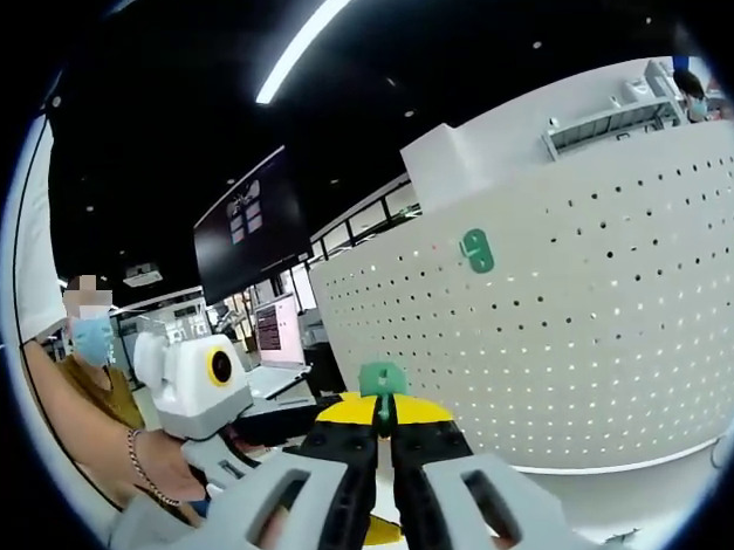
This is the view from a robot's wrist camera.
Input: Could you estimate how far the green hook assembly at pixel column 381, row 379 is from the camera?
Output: 12.1 cm
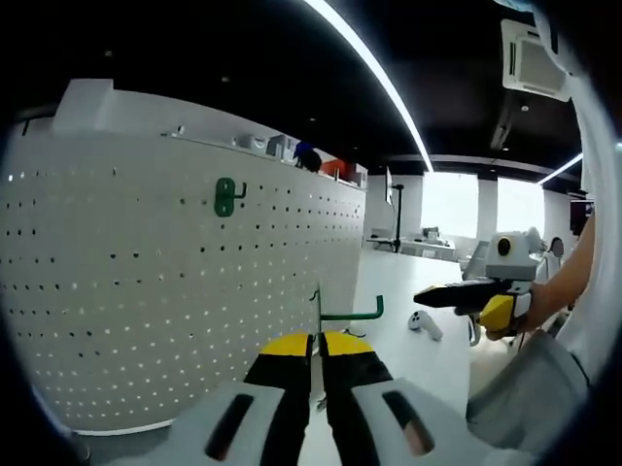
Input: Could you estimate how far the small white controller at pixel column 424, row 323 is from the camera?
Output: 48.6 cm
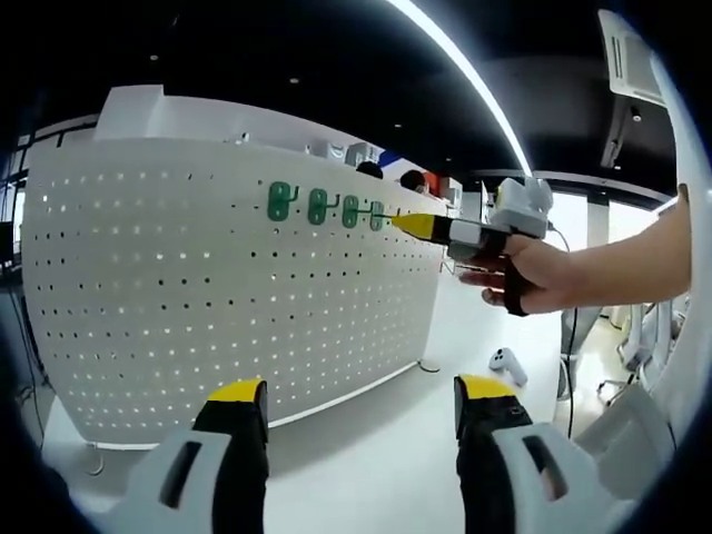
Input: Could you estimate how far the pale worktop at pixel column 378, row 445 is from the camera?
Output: 27.3 cm
